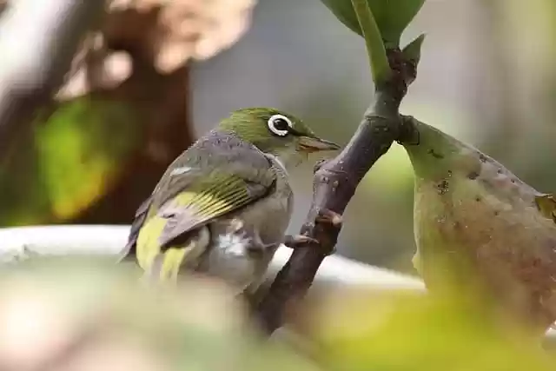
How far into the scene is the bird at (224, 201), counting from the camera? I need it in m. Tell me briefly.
The bird at (224, 201) lies at roughly 0.279 meters from the camera.
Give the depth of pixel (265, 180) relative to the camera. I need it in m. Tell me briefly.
The estimated depth of pixel (265, 180) from the camera is 0.289 meters.
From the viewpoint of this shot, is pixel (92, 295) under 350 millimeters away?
yes
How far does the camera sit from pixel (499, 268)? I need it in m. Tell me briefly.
Measured from the camera, pixel (499, 268) is 0.272 meters away.
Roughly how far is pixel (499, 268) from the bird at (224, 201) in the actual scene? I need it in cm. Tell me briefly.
The distance separating pixel (499, 268) and the bird at (224, 201) is roughly 7.2 centimeters.
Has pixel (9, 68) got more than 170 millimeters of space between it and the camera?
yes
